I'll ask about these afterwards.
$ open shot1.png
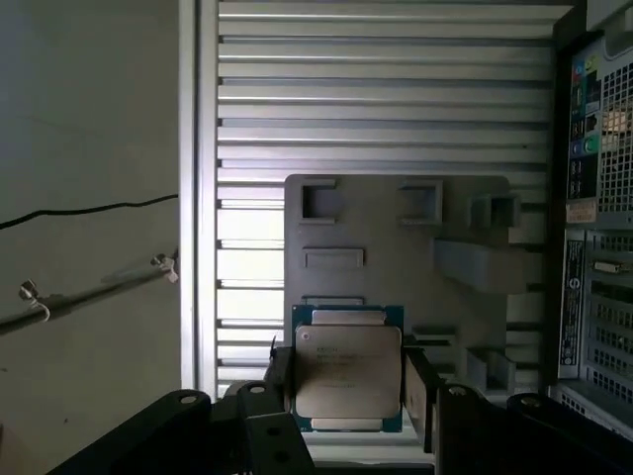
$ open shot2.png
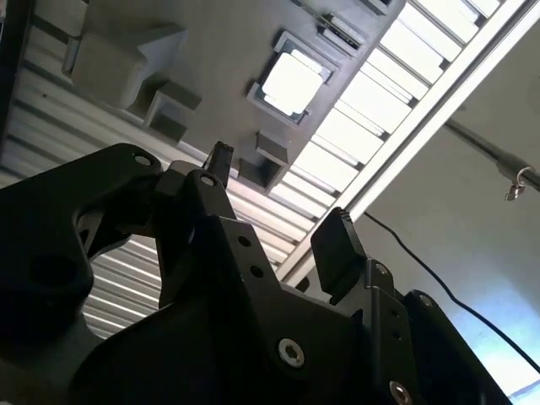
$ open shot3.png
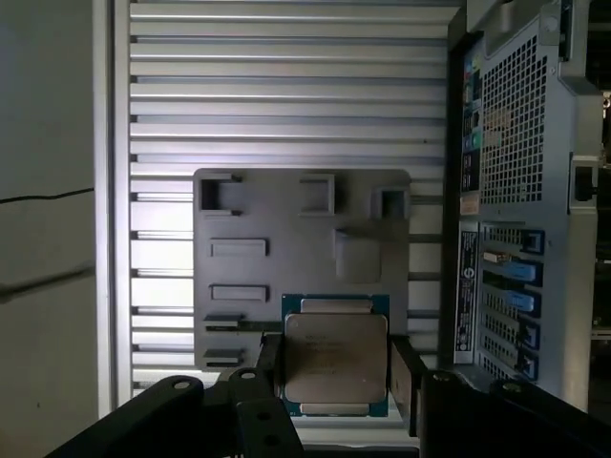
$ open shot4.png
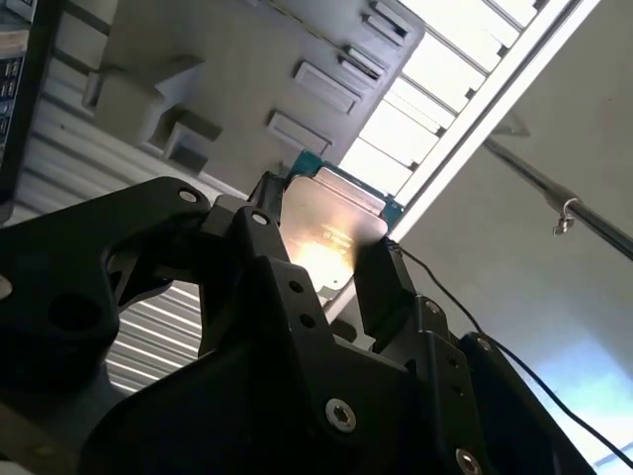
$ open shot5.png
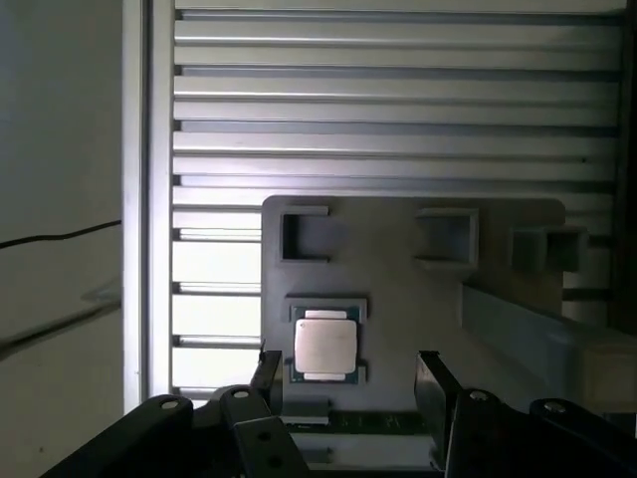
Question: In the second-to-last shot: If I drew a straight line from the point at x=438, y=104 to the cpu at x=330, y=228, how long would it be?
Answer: 10.1 inches

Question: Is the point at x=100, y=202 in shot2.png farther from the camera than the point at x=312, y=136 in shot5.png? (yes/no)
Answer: no

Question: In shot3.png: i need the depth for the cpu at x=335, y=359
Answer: 6.2 inches

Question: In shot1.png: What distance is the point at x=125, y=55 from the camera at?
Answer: 47.0 inches

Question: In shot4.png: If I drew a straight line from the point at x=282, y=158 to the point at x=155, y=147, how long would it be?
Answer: 4.7 inches

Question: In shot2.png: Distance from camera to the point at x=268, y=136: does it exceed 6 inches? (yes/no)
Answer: yes

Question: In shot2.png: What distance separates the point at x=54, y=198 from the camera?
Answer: 2.9 inches

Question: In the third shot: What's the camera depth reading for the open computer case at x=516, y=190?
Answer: 10.6 inches

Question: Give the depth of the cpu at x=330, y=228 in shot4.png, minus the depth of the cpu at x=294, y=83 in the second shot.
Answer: -5.5 inches

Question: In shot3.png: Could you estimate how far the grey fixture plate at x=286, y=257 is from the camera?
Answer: 15.0 inches

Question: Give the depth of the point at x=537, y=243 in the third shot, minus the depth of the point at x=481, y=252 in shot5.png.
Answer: -1.6 inches

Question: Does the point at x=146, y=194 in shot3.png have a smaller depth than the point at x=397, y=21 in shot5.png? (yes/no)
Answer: no

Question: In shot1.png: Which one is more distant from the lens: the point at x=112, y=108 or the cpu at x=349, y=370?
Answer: the point at x=112, y=108

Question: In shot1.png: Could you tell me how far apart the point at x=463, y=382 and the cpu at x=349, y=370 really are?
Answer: 10.7 inches

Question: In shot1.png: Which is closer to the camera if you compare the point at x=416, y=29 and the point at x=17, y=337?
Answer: the point at x=416, y=29

